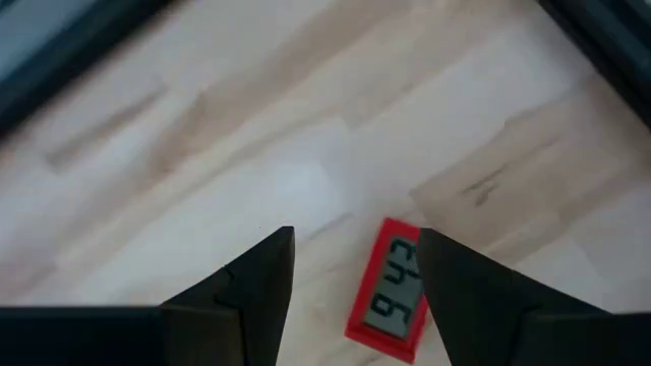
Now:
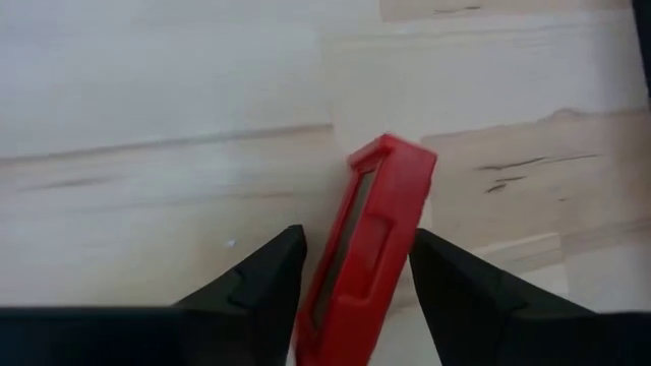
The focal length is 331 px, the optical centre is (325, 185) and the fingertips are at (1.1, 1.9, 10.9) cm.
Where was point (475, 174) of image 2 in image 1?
[461, 198]
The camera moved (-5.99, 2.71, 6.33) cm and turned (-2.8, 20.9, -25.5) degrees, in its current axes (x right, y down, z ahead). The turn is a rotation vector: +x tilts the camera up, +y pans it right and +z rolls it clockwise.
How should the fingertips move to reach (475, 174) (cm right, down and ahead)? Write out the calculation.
Same point in image 1: (461, 198)
Lens distortion: small
Without the rotation = (461, 198) rotated by (2.8, -20.9, 25.5) degrees = (323, 209)
Shift in x = 323 - 475 = -152 px
Pixels from centre = 323 - 325 = -2 px
Depth = (focal length × move right - pixels from centre × move ahead) / shift = (331 × (-5.99) - (-2) × 6.33) / (-152) = (-1982.69 - (-12.66)) / (-152) = -1970.03 / (-152) = 13.0 cm
Right of the camera = (x - centre x) × depth / focal length = (475 - 325) × 13.0 / 331 = 5.9 cm
Down from the camera = (y - centre y) × depth / focal length = (174 - 185) × 13.0 / 331 = -0.4 cm
Offset = (right, down, depth) - fingertips = (5.9, -0.4, 13.0) - (1.1, 1.9, 10.9) = (4.8, -2.3, 2.1) cm
Between the fingers? no
